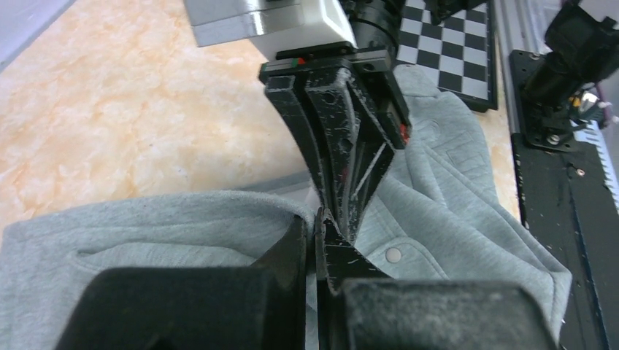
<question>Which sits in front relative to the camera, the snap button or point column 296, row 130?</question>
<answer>point column 296, row 130</answer>
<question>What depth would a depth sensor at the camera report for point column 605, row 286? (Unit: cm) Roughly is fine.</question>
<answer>33</answer>
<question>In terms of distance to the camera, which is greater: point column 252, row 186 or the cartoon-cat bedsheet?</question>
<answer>not in frame</answer>
